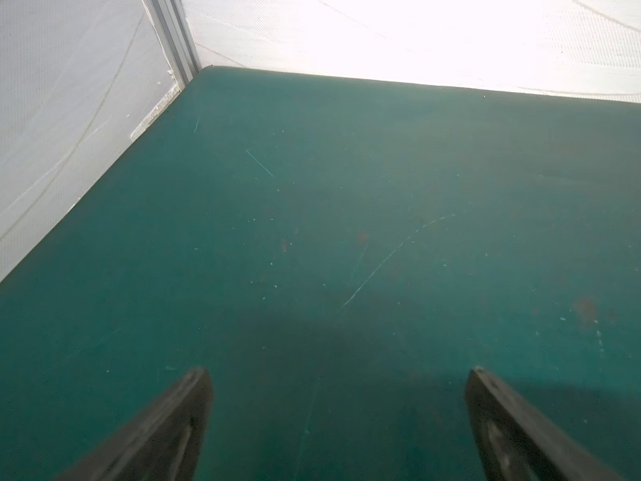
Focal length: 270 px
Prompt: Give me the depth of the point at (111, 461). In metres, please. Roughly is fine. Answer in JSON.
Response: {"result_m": 0.07}

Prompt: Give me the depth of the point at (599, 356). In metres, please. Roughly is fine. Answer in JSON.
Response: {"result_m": 0.15}

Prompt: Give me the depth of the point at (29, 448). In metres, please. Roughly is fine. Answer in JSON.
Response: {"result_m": 0.15}

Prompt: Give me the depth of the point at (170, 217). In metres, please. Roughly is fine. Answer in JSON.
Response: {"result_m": 0.24}

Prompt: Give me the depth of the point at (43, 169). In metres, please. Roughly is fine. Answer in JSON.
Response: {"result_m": 0.28}

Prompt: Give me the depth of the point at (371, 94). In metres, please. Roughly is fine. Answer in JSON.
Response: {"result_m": 0.35}

